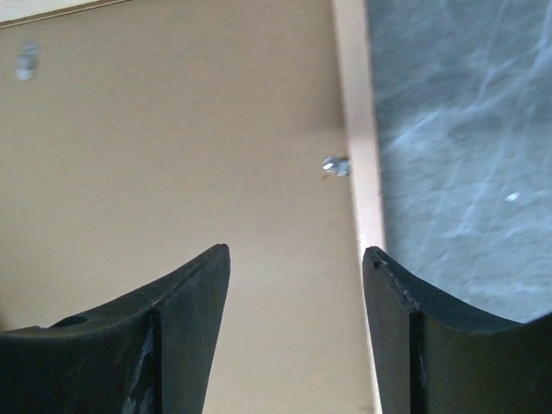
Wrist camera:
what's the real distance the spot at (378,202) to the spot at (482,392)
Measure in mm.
174 mm
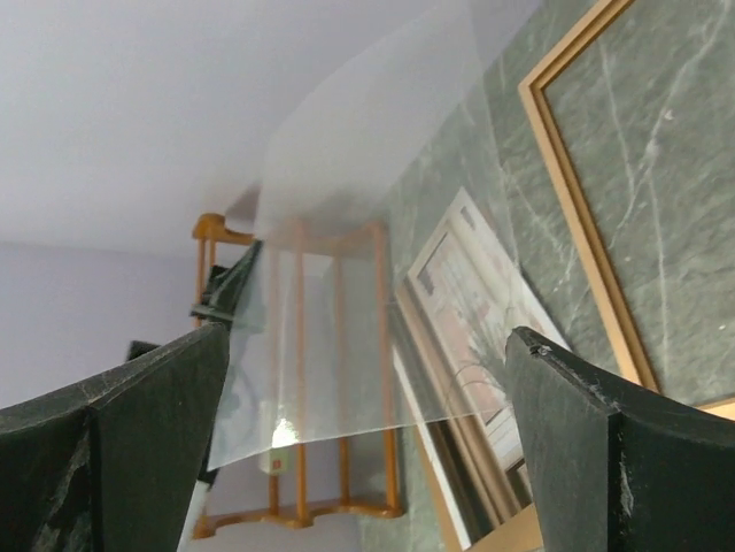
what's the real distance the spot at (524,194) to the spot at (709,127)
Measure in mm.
220 mm
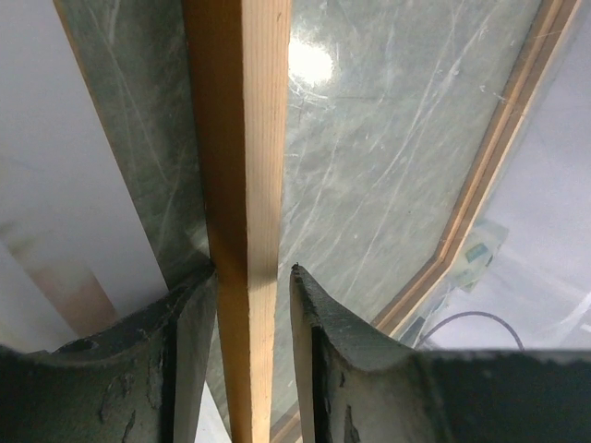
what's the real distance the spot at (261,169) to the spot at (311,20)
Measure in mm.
53 mm
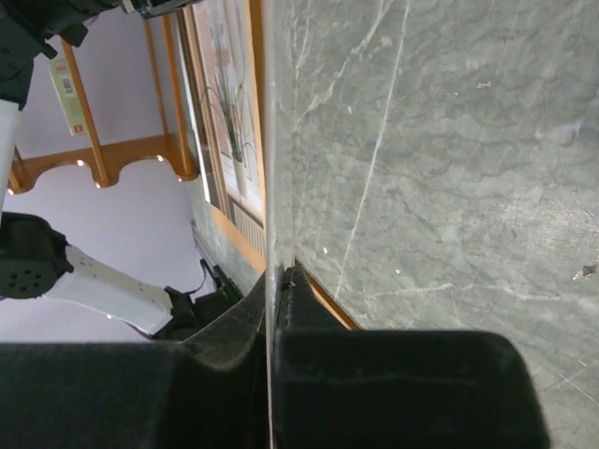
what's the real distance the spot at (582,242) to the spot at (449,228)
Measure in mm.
67 mm
